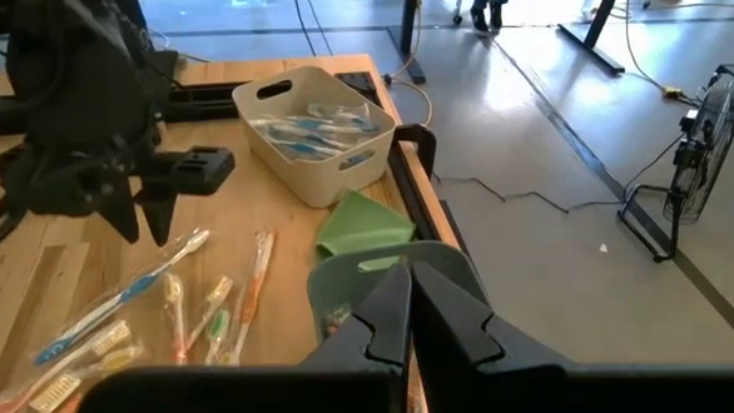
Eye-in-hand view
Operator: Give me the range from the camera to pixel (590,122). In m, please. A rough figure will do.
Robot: Somewhere near 2.20 m.
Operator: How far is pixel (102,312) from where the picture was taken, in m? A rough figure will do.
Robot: Maybe 0.38 m.
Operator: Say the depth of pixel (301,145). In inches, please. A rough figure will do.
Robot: I'd say 21 in.
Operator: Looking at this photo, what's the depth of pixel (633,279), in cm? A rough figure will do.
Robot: Approximately 147 cm.
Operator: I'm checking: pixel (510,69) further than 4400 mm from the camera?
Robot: nope
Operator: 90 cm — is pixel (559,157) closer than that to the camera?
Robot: nope
